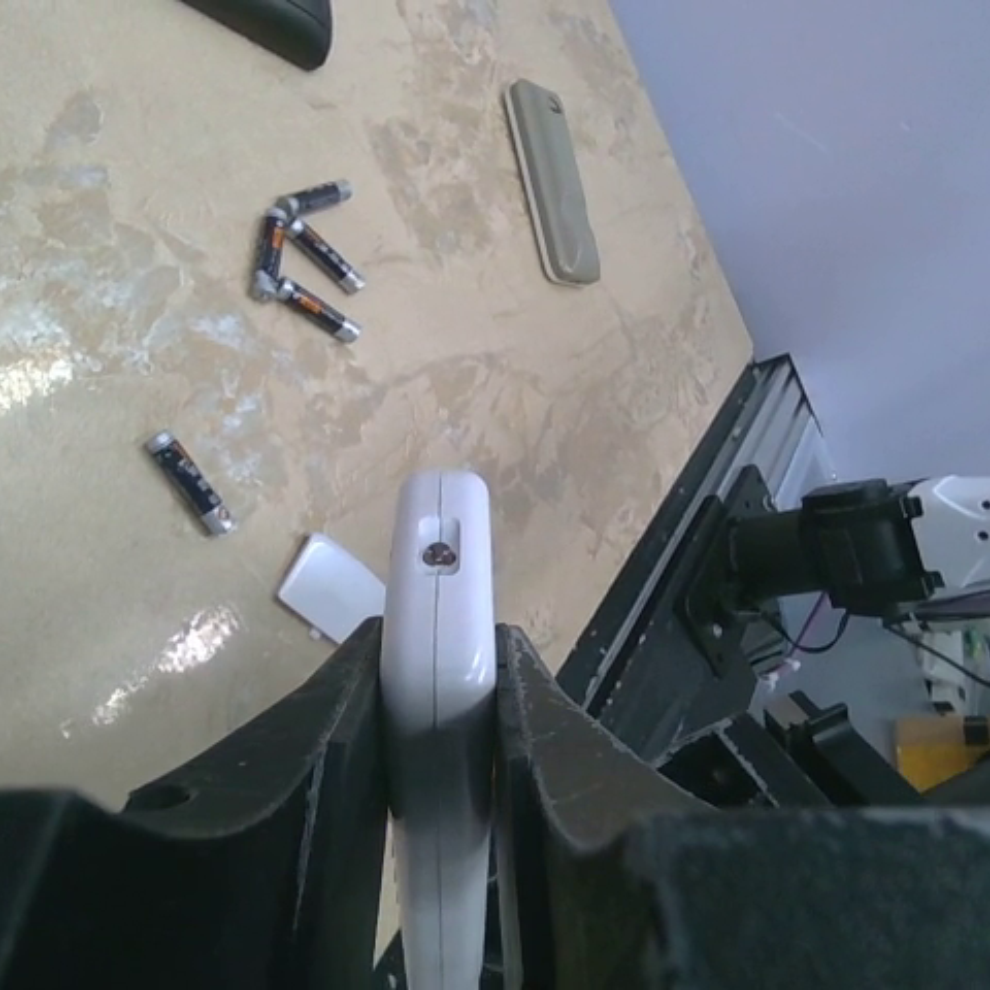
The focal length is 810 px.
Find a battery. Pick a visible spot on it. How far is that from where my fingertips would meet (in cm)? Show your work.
Where the fingertips would meet: pixel (443, 634), depth: about 14.8 cm
Battery: pixel (166, 448), depth: about 28.8 cm
Forward = object depth - fingertip depth = 28.8 - 14.8 = 14.0 cm
Right of the fingertips: about -10.7 cm
Down from the fingertips: about -4.3 cm
Straight-line distance = sqrt(forward^2 + right^2 + down^2) = sqrt(14.0^2 + (-10.7)^2 + (-4.3)^2) = 18.1 cm
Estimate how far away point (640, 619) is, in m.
0.51
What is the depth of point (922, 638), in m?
0.93
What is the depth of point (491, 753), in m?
0.12
